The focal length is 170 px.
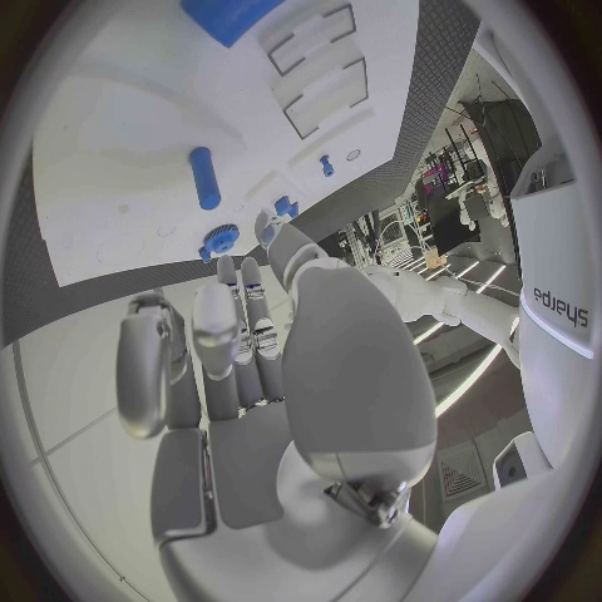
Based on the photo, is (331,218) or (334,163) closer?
(334,163)

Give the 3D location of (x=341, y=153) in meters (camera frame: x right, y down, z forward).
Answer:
(0.063, -0.159, 0.191)

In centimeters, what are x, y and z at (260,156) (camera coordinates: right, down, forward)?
(-3.6, -12.1, 15.0)

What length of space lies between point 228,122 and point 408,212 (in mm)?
3374

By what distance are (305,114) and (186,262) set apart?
12.33 inches

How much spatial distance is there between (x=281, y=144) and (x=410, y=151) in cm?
28.7

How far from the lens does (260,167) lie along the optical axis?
0.167 m

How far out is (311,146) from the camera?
0.532ft

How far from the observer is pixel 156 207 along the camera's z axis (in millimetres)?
129

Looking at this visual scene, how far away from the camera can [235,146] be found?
4.84 inches

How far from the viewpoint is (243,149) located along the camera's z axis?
5.21 inches

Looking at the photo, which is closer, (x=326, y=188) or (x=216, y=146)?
(x=216, y=146)

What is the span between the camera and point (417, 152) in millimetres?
252

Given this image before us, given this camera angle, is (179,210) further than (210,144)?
Yes

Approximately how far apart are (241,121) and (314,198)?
219 millimetres

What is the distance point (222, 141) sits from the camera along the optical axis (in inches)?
4.36

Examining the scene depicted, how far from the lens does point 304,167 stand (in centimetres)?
19.6

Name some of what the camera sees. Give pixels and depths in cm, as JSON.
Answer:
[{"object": "blue peg", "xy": [203, 177], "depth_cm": 9.8}, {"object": "blue gear", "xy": [222, 237], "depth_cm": 25.4}]
